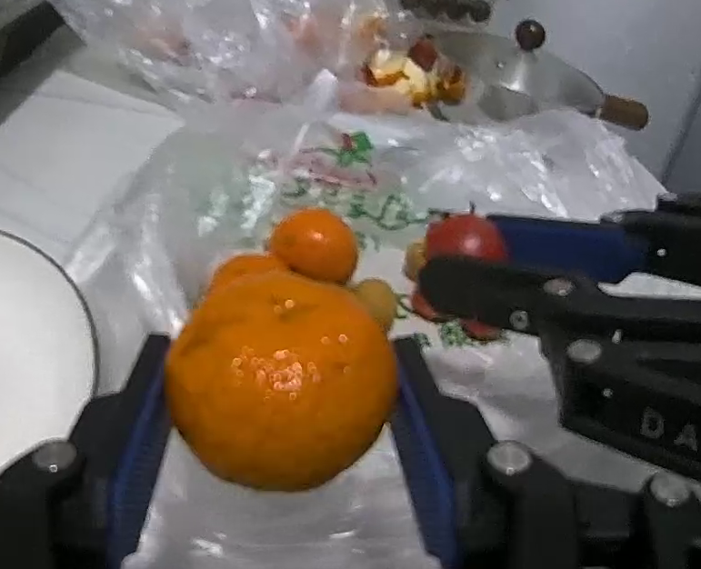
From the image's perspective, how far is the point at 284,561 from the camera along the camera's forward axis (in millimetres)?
177

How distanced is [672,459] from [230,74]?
14.72 inches

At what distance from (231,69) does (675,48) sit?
76.2 cm

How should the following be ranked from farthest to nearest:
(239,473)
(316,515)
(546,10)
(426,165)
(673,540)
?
(546,10) > (426,165) > (316,515) > (239,473) > (673,540)

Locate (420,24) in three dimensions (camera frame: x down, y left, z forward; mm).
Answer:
(-266, -79, 534)

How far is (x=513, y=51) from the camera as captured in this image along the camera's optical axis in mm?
454

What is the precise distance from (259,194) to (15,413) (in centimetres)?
16.6

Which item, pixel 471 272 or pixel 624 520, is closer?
pixel 624 520

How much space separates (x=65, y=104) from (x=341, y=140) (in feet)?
0.80

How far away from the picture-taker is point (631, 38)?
725mm

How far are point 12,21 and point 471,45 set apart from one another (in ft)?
1.27

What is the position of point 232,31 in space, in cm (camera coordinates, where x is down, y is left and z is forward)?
(-18.0, 8.2, 36.3)

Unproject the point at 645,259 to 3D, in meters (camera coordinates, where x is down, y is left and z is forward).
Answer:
(-0.005, -0.091, 0.155)

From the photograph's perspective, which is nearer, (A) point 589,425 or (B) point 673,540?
(B) point 673,540

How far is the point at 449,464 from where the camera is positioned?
8.3cm

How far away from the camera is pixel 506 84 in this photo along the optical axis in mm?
426

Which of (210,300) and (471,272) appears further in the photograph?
(471,272)

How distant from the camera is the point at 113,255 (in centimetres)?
23.7

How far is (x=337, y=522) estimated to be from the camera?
0.19 m

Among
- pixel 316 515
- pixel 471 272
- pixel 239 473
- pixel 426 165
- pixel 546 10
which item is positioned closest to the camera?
pixel 239 473

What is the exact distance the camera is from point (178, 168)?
0.846ft

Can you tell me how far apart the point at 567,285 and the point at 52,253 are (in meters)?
0.25

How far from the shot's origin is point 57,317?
207 mm
